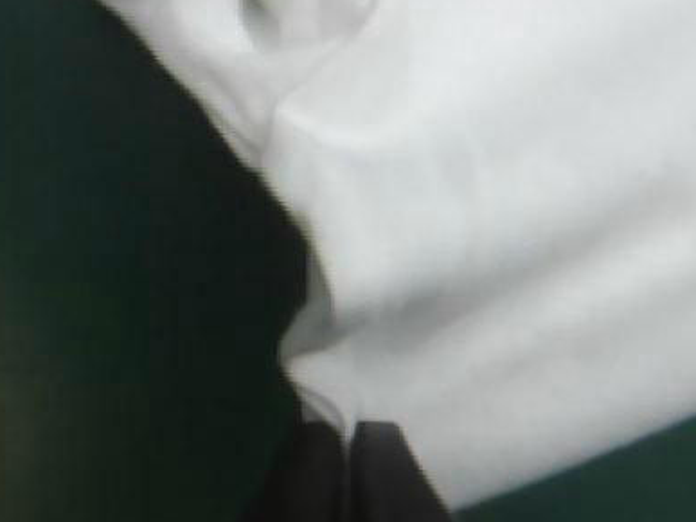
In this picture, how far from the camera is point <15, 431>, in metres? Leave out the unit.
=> 0.165
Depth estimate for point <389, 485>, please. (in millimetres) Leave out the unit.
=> 97
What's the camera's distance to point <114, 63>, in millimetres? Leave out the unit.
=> 156
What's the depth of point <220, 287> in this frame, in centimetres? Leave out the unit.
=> 16.4
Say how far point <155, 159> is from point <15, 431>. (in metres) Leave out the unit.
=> 0.057
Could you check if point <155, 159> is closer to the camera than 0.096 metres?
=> no
